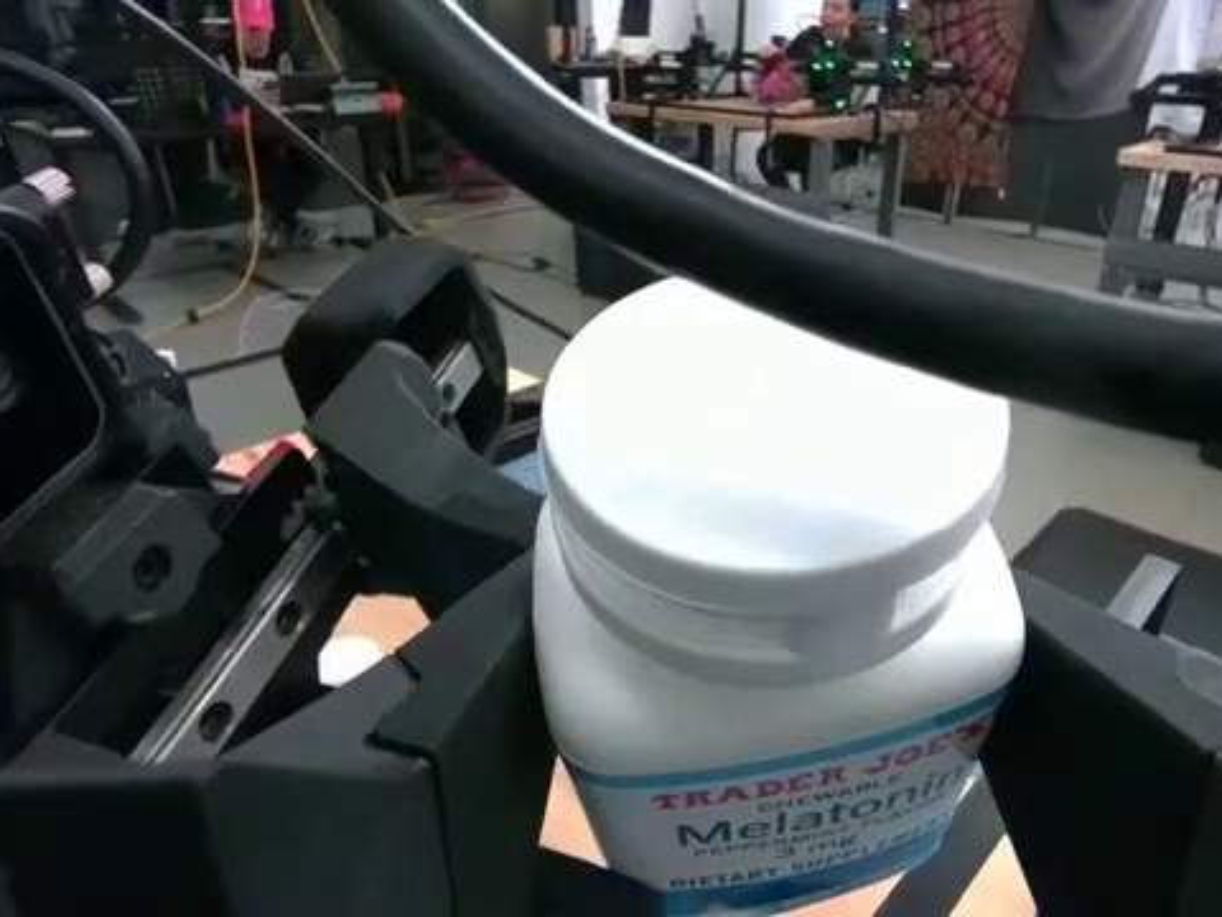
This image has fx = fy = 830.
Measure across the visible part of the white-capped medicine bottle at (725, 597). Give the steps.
Actual size: about 4.9 cm
Edge pixels: (533, 597), (1017, 597)
Apparent size = 1017 - 533 = 484 px
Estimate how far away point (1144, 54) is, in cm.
398.4
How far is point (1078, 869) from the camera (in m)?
0.077
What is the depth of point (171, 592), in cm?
13.6
